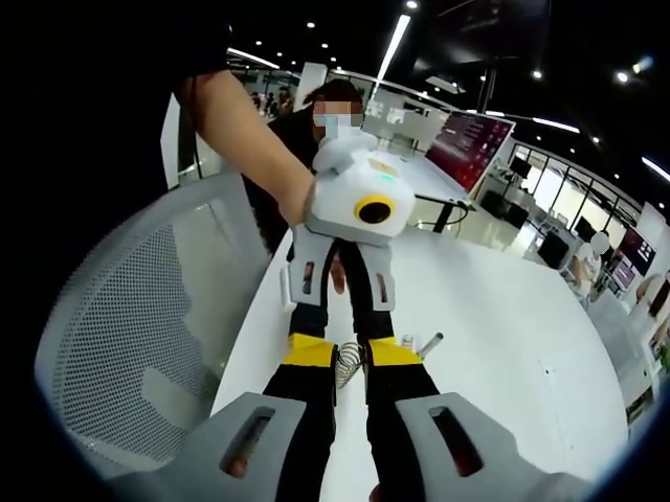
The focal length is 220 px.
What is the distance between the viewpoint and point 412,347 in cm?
29.7

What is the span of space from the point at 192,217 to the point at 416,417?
28.4 cm

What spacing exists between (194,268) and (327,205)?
19.2 cm

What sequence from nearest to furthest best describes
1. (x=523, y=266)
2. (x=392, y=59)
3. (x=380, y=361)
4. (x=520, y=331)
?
(x=380, y=361)
(x=520, y=331)
(x=523, y=266)
(x=392, y=59)

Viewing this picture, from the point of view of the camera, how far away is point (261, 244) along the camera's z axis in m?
0.367

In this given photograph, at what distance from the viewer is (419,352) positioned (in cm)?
28.2

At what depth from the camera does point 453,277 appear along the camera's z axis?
47.7 centimetres

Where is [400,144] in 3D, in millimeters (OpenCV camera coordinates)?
(1436, -2605, 5095)

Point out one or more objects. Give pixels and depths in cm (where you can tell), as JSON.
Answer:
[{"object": "spring", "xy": [348, 366], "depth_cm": 11.3}, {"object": "mesh chair", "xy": [127, 315]}]

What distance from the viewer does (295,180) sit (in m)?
0.220

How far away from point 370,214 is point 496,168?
5.841m

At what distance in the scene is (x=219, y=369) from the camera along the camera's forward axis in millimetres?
220

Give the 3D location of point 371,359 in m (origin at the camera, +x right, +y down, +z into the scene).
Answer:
(0.012, 0.050, 0.089)

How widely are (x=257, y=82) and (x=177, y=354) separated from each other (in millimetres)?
5945

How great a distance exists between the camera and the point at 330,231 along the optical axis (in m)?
0.170

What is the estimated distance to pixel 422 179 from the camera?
1.760 feet

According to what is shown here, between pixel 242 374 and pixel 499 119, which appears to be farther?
pixel 499 119
